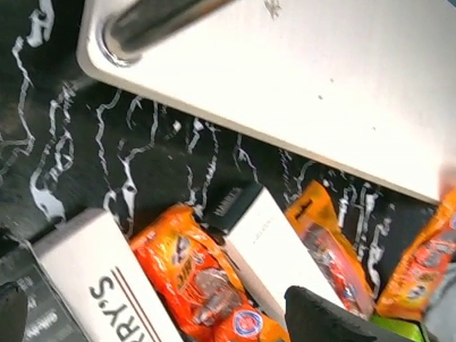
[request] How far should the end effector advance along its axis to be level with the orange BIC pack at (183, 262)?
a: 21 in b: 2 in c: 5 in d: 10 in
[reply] c
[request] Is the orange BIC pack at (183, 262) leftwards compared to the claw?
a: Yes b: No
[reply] b
